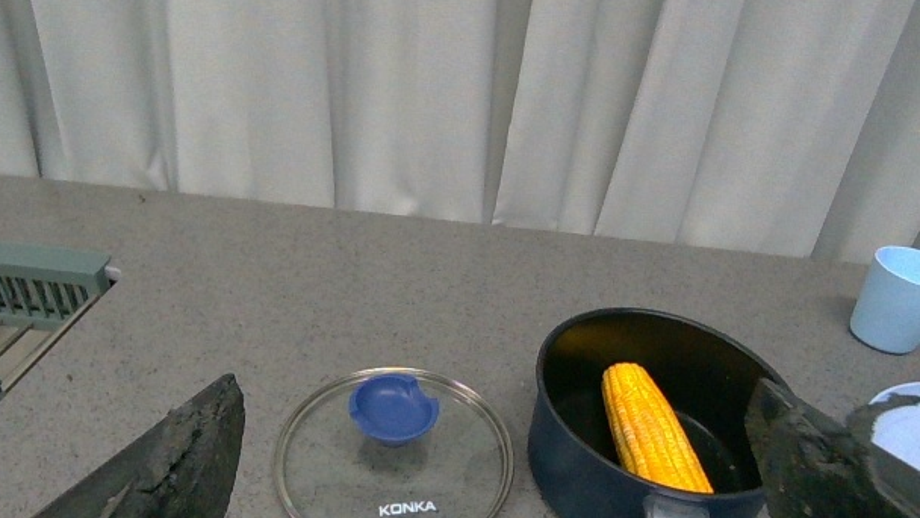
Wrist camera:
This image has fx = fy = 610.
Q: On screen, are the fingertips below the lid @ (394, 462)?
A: no
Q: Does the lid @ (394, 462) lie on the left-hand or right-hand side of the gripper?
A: left
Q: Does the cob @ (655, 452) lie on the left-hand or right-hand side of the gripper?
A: right
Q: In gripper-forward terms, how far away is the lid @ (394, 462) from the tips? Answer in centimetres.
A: ~22.7 centimetres
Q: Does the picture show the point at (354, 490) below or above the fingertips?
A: below
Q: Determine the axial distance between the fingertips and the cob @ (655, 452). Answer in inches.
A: ~7.6 inches
